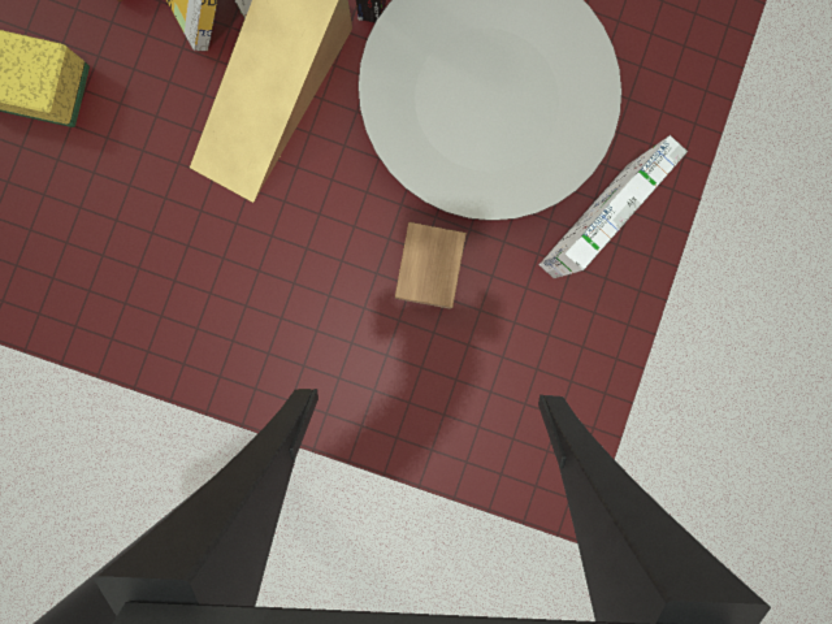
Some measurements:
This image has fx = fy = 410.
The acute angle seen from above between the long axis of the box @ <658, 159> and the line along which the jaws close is 49°.
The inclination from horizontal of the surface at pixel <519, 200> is 23°.
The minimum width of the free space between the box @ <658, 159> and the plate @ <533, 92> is 0.9 inches.
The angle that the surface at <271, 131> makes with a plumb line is 75°.
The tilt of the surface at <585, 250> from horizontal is 0°.
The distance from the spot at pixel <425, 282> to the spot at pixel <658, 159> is 8.9 inches.
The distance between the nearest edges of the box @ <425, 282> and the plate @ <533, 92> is 0.6 inches.
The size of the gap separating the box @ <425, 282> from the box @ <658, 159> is 3.2 inches.
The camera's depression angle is 88°.
